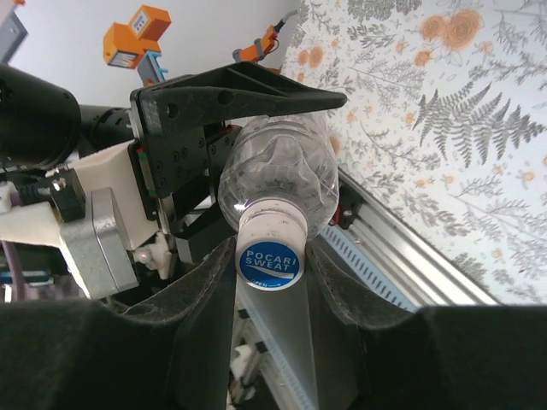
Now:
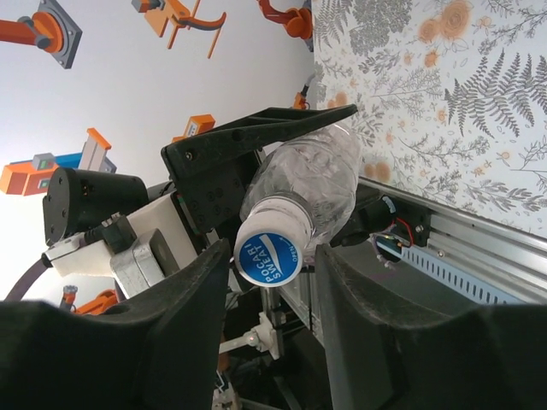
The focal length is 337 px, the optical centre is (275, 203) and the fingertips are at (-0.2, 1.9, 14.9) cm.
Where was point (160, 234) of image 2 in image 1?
[113, 196]
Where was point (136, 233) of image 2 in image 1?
[85, 192]
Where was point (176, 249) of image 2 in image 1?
[126, 213]
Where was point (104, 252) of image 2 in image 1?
[50, 218]
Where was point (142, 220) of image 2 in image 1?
[91, 174]
